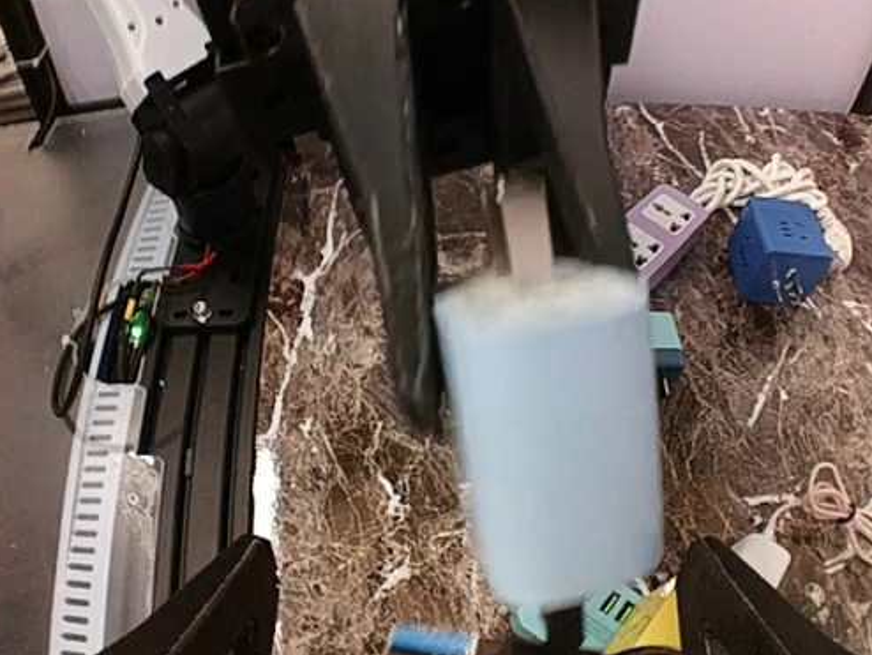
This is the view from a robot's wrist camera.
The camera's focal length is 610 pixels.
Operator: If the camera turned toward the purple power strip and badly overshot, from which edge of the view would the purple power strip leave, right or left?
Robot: left
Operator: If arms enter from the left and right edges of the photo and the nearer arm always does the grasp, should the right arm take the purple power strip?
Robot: yes
